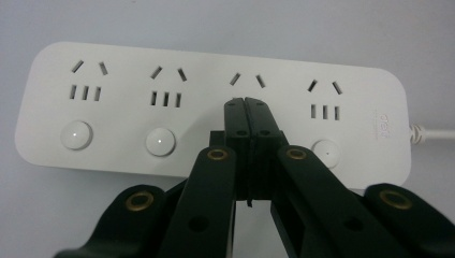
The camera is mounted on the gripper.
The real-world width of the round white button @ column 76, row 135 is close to 1.4 cm.
